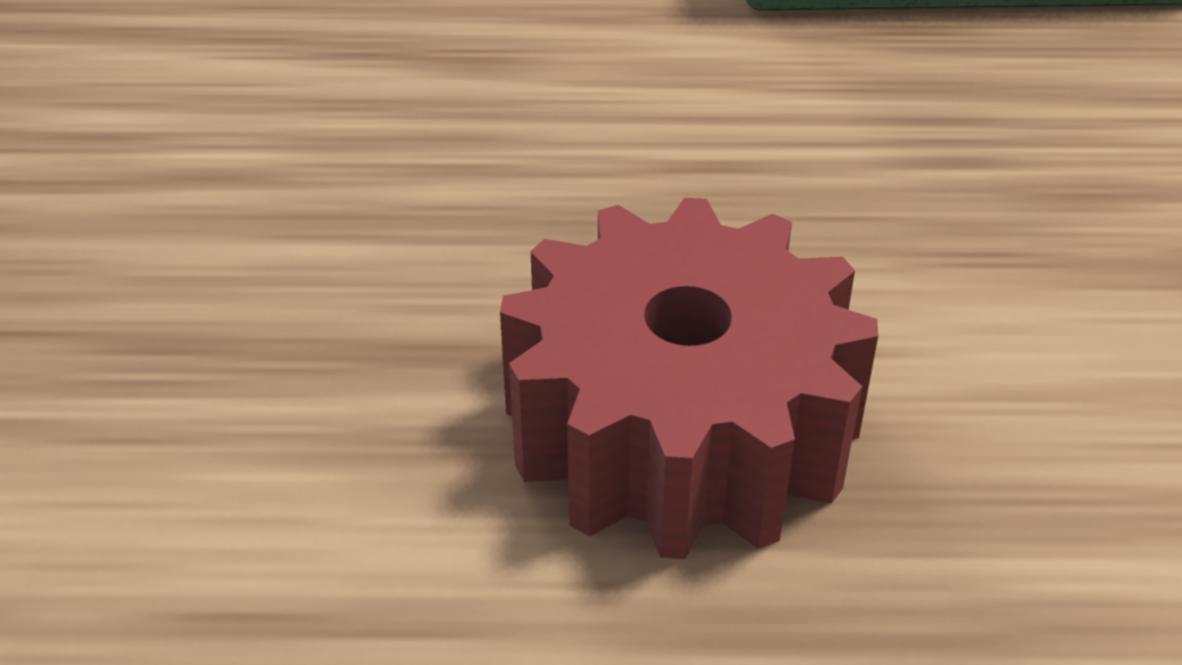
(1) Kindly provide the distance between the point at (x=706, y=469) and the gear @ (x=682, y=403).
Solution: 1 cm
(2) Kindly provide the distance between the point at (x=767, y=375) and the point at (x=1146, y=587).
Solution: 6 cm
(3) Kindly provide the distance between the point at (x=614, y=272) and the point at (x=1088, y=279).
Solution: 9 cm
(4) Kindly provide the distance between the point at (x=422, y=613) and the point at (x=96, y=435).
Solution: 6 cm
(5) Would you say the point at (x=1088, y=279) is behind the gear @ (x=682, y=403), depth-wise, from the camera's view?
Solution: yes
(6) Estimate how far from the lens the point at (x=614, y=272) is.
Solution: 21 cm
(7) What is the distance between the camera and the point at (x=706, y=469)?
Solution: 20 cm
(8) Need depth of the point at (x=767, y=375) from the camera.
Solution: 20 cm
